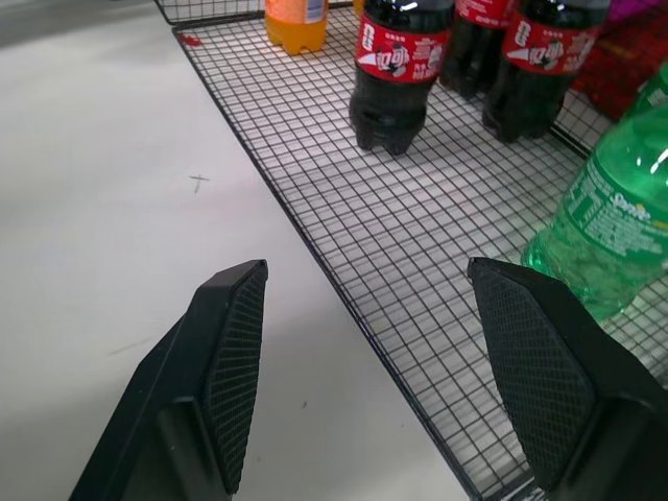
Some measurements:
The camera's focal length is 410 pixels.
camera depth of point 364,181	30.9 centimeters
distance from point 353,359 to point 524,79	24.3 centimeters
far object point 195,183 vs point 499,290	point 195,183
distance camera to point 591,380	5.9 centimeters
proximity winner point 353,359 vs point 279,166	point 353,359
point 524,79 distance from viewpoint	30.5 centimeters
